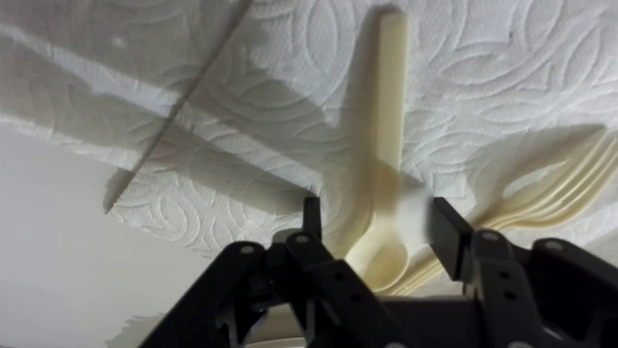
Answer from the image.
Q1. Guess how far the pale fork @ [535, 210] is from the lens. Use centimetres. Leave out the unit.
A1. 16.9

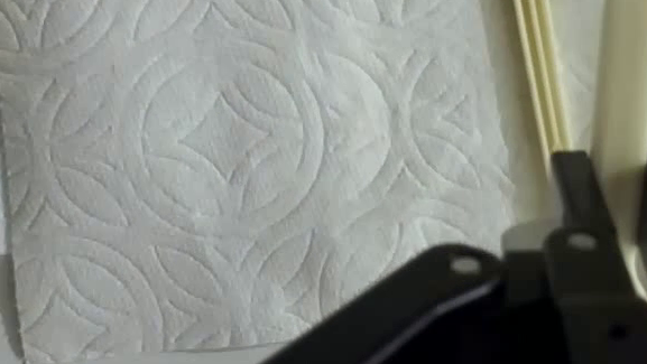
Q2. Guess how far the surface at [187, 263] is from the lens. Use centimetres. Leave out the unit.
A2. 25.4

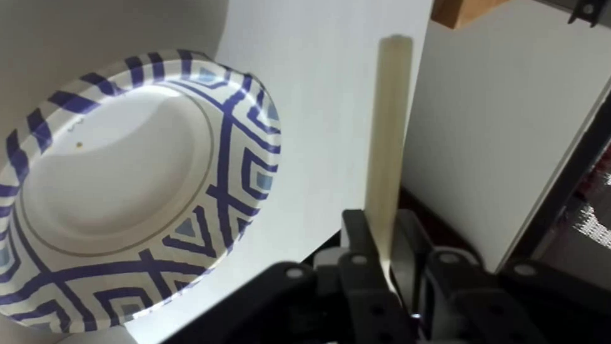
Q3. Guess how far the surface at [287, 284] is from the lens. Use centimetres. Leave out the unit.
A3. 11.3

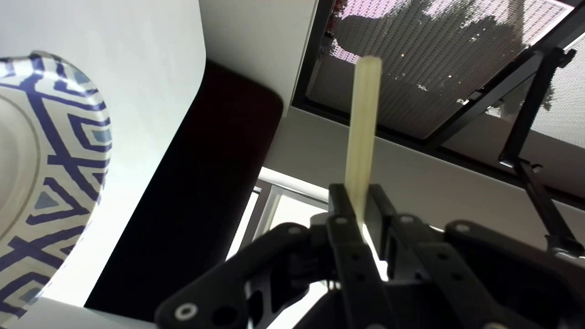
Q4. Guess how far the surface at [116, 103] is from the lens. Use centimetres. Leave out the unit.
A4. 26.6

